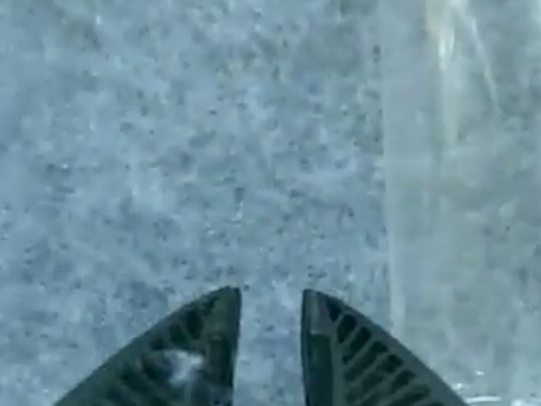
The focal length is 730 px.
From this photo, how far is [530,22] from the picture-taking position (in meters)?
0.138

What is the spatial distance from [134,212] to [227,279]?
0.071ft

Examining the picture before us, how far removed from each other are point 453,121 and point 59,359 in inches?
3.36

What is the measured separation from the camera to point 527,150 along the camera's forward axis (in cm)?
13.6

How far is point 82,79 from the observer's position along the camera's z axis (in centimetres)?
14.3

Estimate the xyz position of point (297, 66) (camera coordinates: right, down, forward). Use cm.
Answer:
(0.5, -2.6, 14.0)

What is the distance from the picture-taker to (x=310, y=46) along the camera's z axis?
140 mm

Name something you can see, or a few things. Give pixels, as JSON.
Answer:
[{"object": "clear bottle", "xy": [523, 141]}]

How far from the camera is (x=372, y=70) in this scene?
0.139 meters

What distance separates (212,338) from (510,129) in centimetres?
6.9

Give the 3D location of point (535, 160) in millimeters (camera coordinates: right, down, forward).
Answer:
(50, -8, 136)

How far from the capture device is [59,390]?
138 millimetres

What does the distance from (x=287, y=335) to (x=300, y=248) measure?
1.6cm

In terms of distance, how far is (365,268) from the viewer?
0.446ft

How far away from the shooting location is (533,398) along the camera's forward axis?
13.1 centimetres
